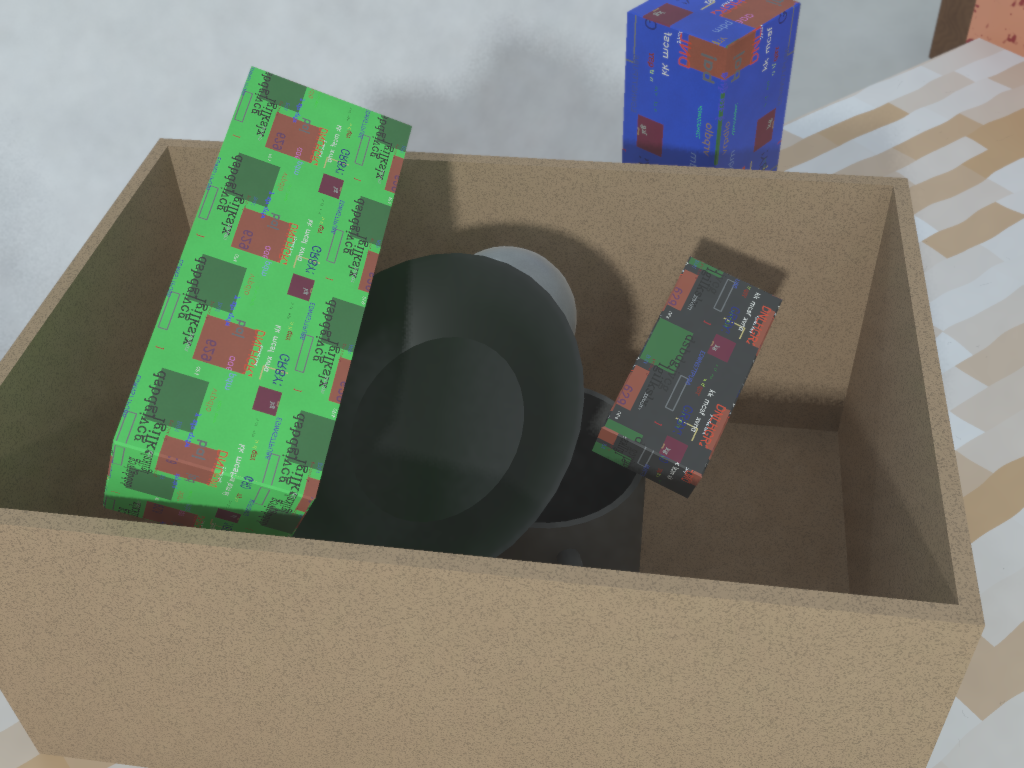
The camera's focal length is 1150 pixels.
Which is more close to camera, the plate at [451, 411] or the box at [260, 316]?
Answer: Going with the box.
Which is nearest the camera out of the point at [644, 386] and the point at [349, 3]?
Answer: The point at [644, 386], it seems.
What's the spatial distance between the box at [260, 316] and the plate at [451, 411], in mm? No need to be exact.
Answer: Around 102 millimeters.
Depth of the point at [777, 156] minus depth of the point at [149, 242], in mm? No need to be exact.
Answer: The point at [777, 156] sits 104 millimeters further back.
